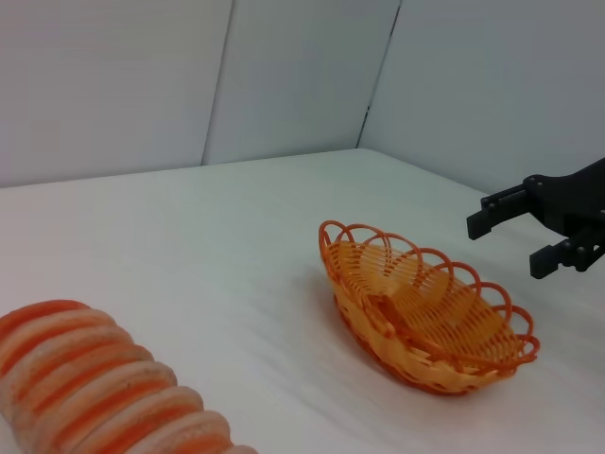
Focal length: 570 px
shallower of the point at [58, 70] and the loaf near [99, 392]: loaf near [99, 392]
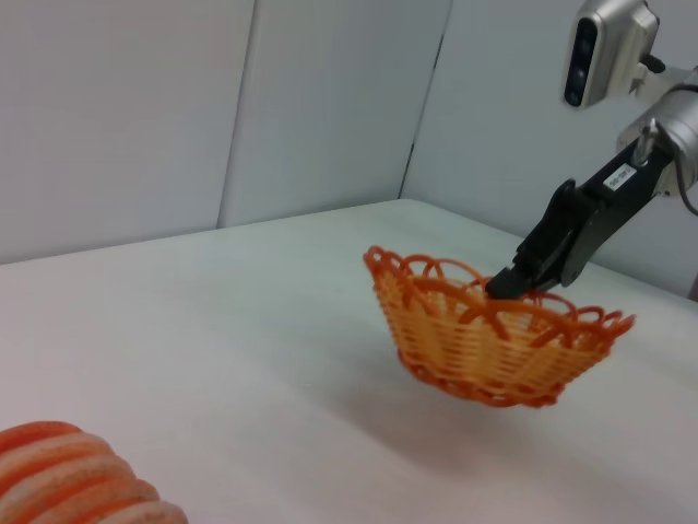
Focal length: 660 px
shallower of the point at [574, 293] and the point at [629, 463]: point at [629, 463]
